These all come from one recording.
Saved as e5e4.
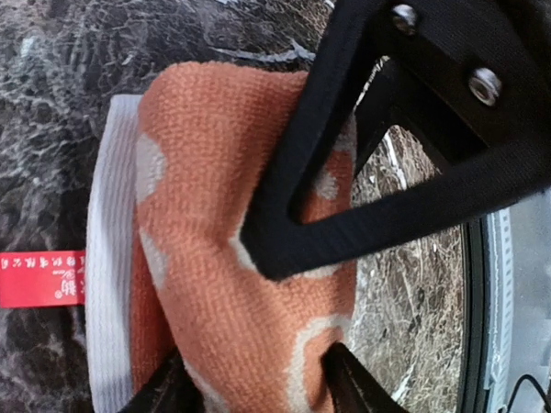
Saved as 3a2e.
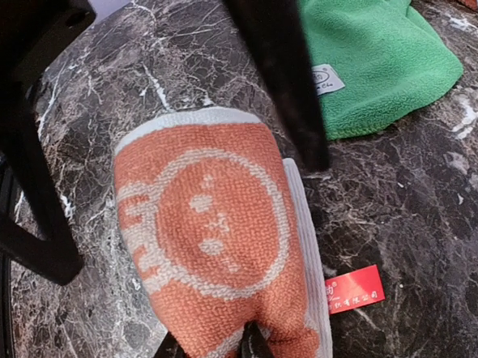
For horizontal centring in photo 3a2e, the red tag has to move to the left.
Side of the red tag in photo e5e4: left.
